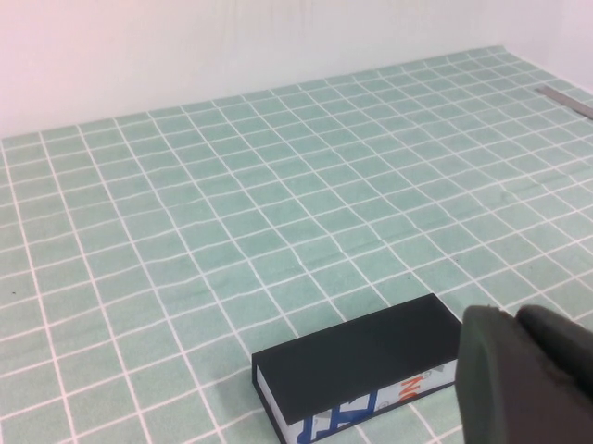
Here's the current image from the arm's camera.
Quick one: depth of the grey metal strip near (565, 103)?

Roughly 82.7 centimetres from the viewpoint.

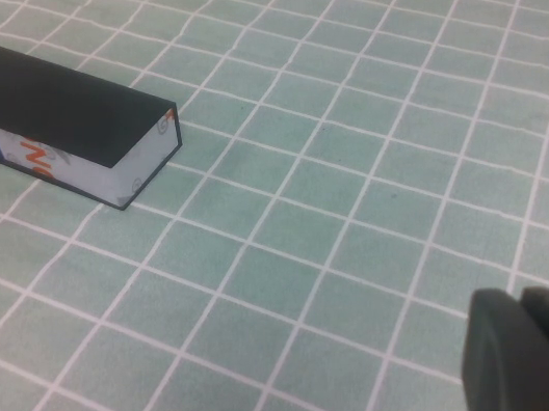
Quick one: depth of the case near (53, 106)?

Roughly 41.2 centimetres from the viewpoint.

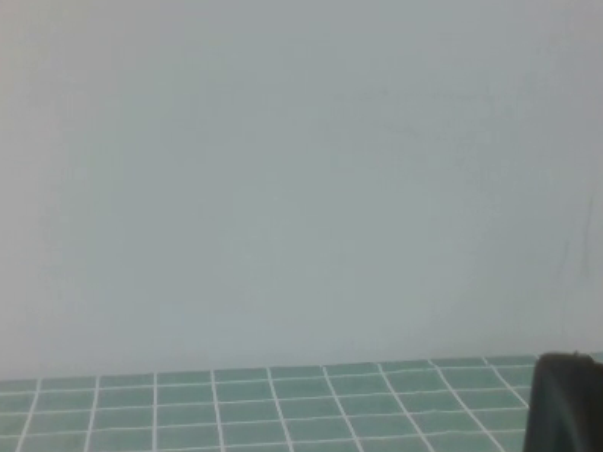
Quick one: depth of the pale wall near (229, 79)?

Roughly 68.4 centimetres from the viewpoint.

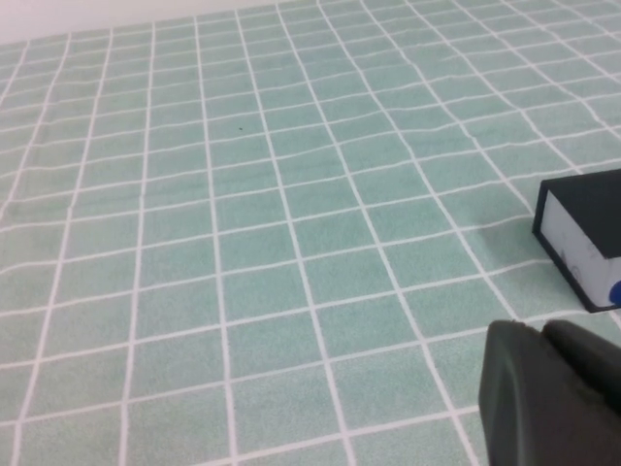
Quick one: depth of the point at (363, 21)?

Roughly 61.8 centimetres from the viewpoint.

